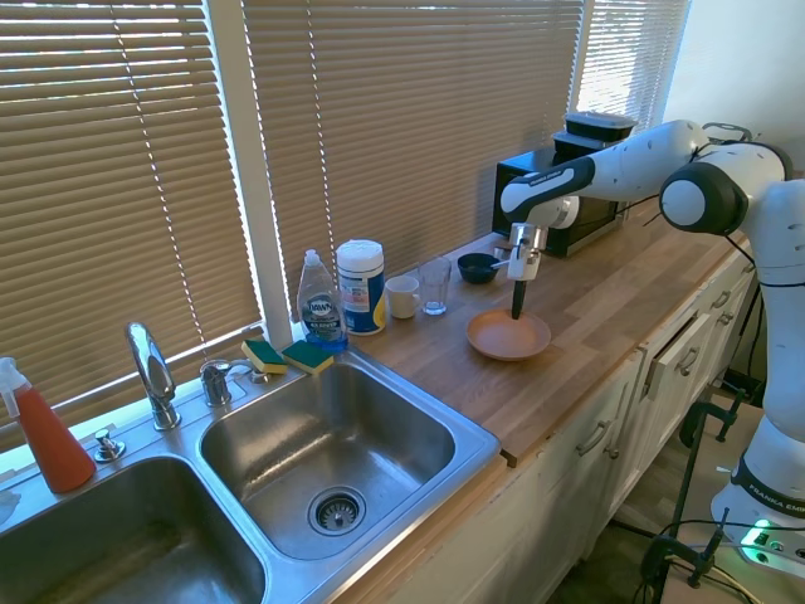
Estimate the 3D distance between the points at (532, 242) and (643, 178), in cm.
35.1
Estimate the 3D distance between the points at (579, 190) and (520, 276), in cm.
25.6
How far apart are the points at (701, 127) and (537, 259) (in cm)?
54.0
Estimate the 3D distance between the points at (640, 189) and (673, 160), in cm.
8.5
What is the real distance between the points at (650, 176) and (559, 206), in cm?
25.1
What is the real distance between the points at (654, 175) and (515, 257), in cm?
36.2
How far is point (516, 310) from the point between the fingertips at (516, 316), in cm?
1.9
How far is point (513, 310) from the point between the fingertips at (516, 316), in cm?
2.0
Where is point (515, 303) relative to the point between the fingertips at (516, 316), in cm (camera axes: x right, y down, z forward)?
-0.6, -3.1, -1.4
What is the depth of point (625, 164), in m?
0.875
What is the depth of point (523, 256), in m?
1.143
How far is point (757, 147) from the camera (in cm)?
75.8
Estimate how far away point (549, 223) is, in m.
1.109
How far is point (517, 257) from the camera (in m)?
1.146
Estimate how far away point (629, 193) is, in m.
0.903
